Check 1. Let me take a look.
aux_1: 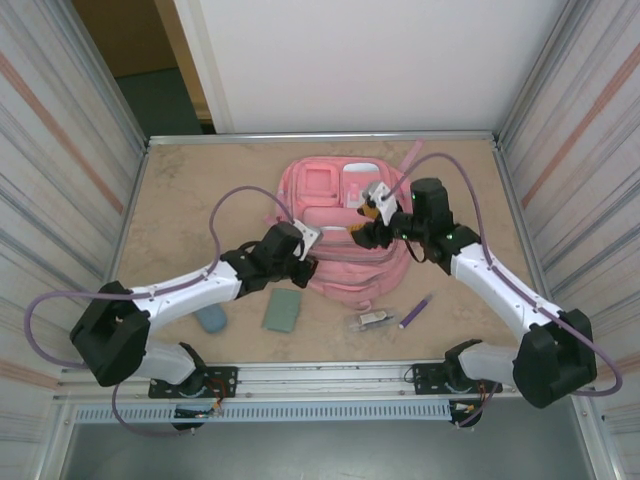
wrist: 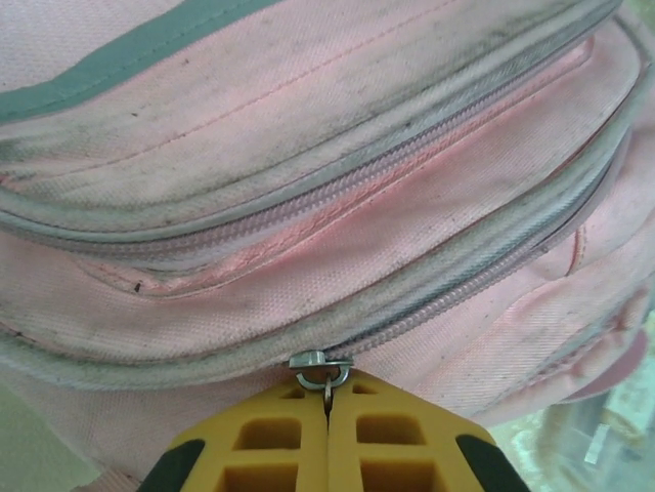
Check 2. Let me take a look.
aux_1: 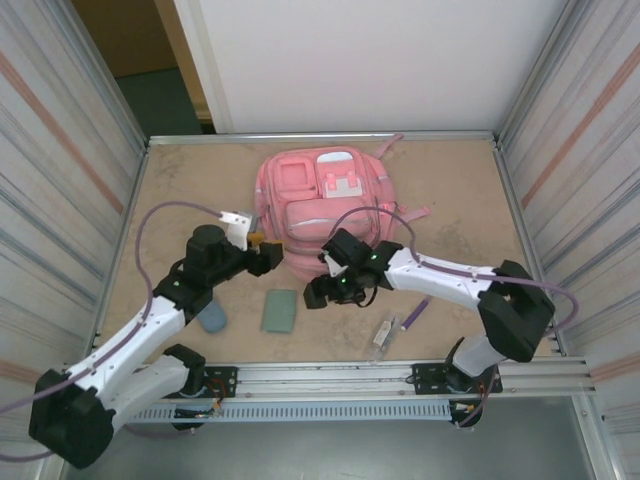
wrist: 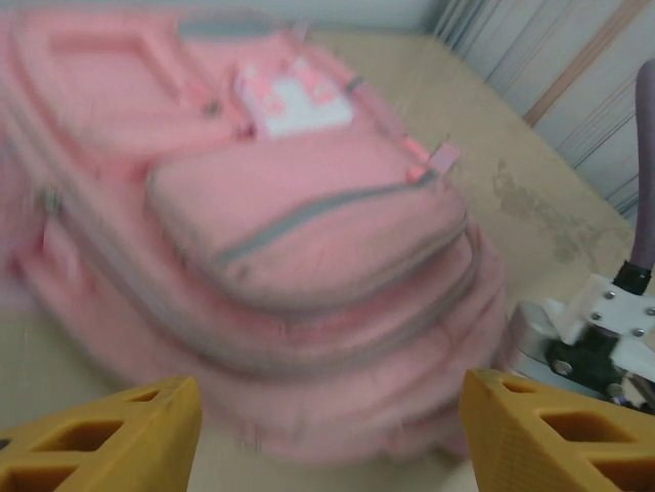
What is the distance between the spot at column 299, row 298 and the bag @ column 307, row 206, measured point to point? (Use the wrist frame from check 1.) They're about 2.0 cm apart.
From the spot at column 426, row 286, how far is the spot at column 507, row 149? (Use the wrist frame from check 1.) They're about 4.4 cm apart.
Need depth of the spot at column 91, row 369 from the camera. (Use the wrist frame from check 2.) Somewhere near 24.0 cm.
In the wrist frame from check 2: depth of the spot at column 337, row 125 Its depth is about 35.9 cm.
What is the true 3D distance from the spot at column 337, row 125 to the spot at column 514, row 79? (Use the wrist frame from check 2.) I get 54.8 cm.
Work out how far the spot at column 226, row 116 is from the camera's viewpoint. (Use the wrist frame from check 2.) About 31.5 cm from the camera.
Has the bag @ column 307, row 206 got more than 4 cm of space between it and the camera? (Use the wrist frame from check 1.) Yes
